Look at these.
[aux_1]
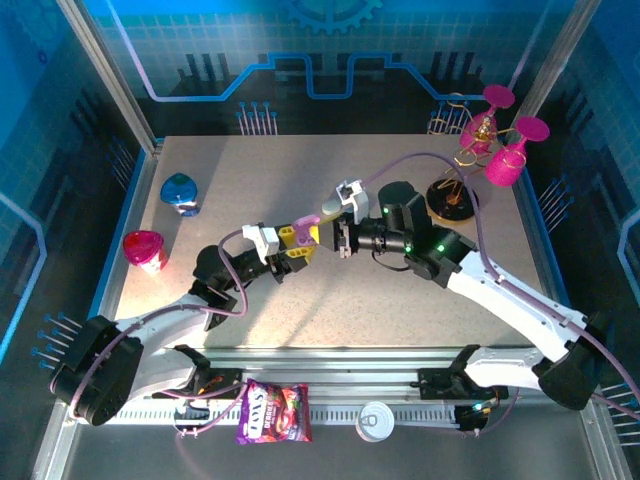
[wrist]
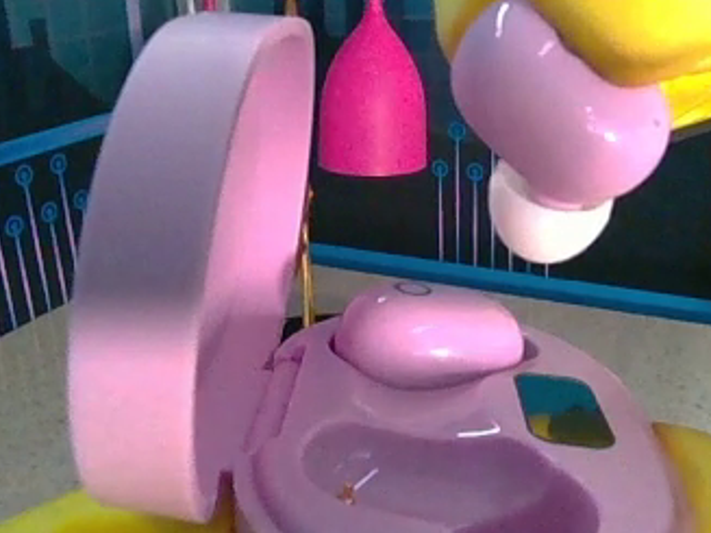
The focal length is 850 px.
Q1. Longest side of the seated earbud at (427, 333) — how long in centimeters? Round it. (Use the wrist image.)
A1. 2 centimeters.

